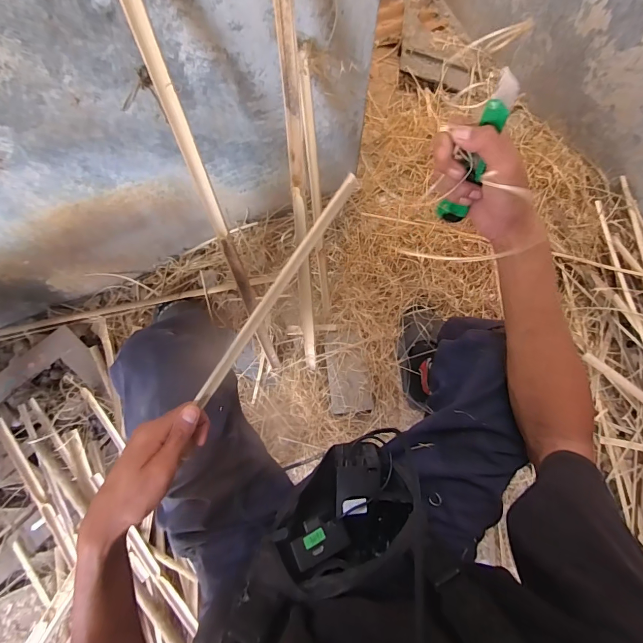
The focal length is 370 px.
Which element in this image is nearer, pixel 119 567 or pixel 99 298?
pixel 119 567

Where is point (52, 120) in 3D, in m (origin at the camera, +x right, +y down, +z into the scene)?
(-0.438, -0.328, 0.601)

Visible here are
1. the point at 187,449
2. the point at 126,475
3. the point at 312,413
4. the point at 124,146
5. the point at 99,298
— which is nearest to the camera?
the point at 126,475

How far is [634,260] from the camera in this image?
0.983 m

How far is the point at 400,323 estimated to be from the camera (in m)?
0.986

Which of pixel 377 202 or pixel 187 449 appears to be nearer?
pixel 187 449

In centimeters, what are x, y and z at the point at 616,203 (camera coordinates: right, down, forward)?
(86.4, -34.7, 104.5)

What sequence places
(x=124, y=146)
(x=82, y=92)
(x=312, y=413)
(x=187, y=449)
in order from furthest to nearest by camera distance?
1. (x=312, y=413)
2. (x=124, y=146)
3. (x=82, y=92)
4. (x=187, y=449)

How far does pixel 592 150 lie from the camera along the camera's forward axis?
1.072 metres

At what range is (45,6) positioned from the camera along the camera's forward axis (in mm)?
467

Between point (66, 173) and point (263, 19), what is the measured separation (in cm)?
45.7

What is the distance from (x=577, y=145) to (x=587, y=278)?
0.467m

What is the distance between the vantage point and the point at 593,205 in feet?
3.368

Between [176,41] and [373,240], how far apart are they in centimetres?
66.3

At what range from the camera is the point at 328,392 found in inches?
38.21

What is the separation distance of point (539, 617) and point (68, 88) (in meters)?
0.844

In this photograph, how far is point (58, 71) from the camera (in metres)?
0.542

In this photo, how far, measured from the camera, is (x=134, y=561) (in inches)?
32.71

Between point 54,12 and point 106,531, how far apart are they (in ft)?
2.060

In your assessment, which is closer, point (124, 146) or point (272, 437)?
point (124, 146)

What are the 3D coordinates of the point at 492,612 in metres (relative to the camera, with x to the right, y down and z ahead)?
(0.128, 0.216, 0.279)

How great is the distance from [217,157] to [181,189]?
5.14 inches

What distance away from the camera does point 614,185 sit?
40.78 inches
